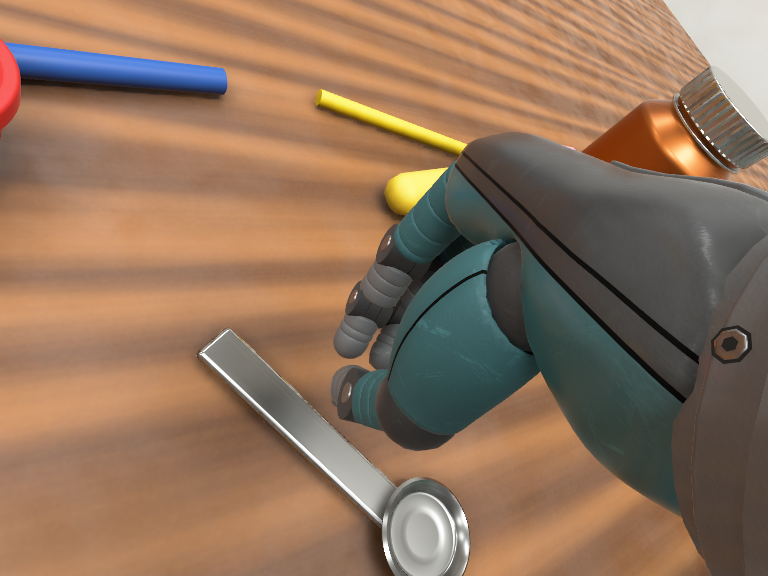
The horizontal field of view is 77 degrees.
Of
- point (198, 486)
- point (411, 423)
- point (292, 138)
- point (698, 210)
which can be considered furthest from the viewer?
point (292, 138)

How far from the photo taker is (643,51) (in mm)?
1009

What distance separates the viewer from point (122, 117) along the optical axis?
263 mm

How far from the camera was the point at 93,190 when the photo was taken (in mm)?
235

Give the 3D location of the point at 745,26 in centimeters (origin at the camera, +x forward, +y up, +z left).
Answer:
(147.6, 80.3, -111.0)

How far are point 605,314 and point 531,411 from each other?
0.931 feet

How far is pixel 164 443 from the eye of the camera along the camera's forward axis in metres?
0.201

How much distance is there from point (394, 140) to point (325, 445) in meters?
0.253

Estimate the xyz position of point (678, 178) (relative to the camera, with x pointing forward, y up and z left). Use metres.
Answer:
(0.078, 0.018, -0.048)

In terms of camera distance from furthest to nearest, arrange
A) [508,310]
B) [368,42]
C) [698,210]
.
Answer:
[368,42] → [508,310] → [698,210]

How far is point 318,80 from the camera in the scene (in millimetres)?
372

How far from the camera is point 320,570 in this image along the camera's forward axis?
210mm

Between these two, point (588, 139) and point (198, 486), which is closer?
point (198, 486)

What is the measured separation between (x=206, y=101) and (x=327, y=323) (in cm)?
16.1

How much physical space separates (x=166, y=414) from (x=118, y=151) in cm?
14.2

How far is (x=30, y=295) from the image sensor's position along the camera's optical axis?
0.656ft

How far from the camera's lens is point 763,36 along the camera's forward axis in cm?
144.3

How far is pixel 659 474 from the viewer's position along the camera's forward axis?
60mm

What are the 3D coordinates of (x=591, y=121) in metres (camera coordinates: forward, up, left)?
(0.650, 0.225, -0.280)

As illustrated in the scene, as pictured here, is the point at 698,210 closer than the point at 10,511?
Yes

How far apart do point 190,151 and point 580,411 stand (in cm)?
26.7

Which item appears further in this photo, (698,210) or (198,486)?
(198,486)
